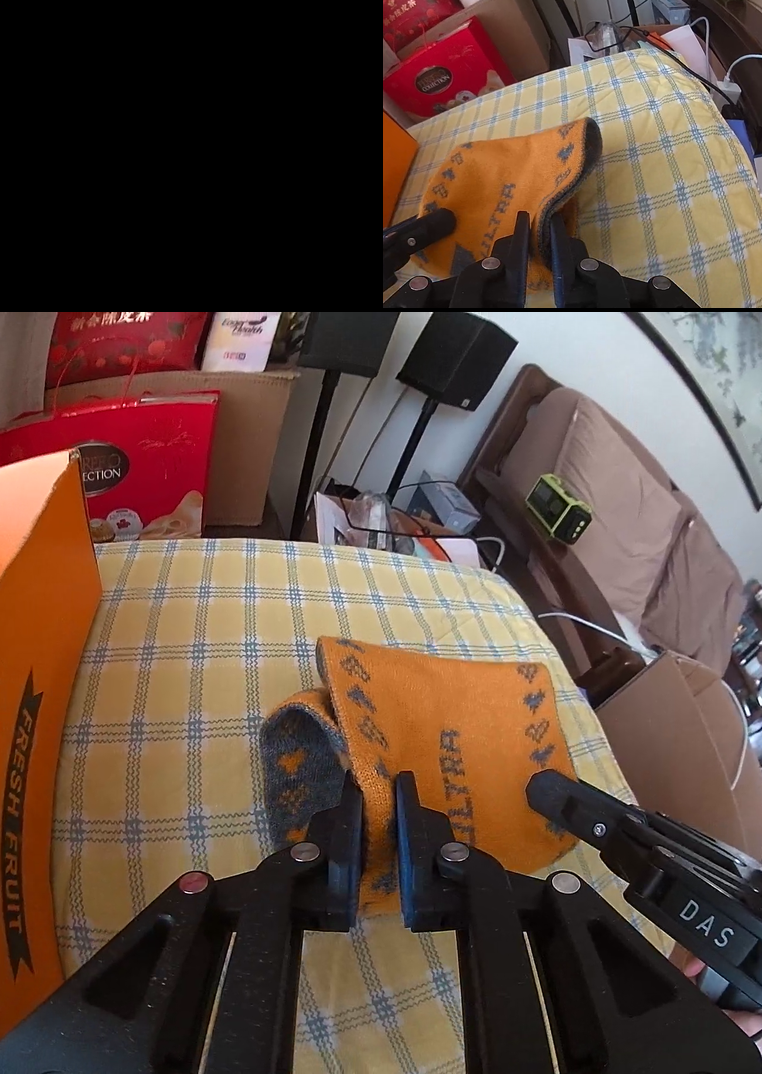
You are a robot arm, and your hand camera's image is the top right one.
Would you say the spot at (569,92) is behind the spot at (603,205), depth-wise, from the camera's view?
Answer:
Yes.
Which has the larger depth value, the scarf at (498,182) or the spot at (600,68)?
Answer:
The spot at (600,68).
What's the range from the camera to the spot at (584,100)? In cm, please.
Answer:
23.2 cm.
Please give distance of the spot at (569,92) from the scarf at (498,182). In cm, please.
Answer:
13.3 cm.
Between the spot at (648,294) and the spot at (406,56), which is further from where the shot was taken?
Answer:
The spot at (406,56).
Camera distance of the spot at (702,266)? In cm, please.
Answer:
11.5 cm.
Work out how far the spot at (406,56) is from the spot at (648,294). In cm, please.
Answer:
69.1 cm.
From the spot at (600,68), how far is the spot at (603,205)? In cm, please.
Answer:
16.3 cm.
